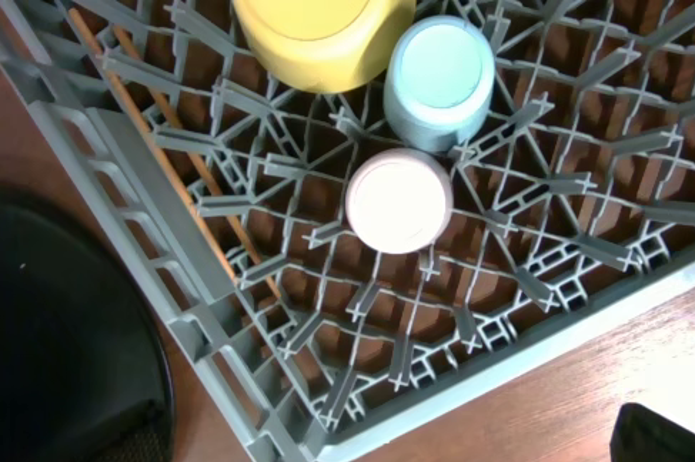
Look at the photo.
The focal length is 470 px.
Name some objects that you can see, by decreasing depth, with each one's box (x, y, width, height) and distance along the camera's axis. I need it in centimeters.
- yellow cup: [233, 0, 182, 93], 27.0 cm
- white round cup: [345, 148, 107, 106], 26.6 cm
- light blue cup: [384, 16, 111, 137], 25.5 cm

